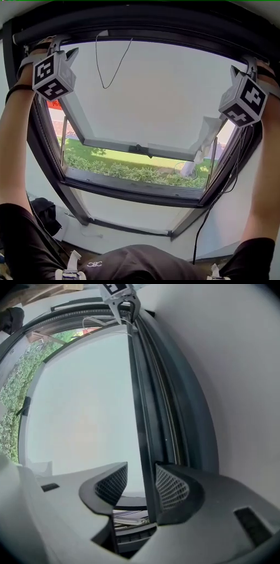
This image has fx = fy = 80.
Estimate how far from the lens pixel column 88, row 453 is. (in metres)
0.22m
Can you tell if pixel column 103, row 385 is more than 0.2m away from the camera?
Yes
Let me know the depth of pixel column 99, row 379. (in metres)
0.26m
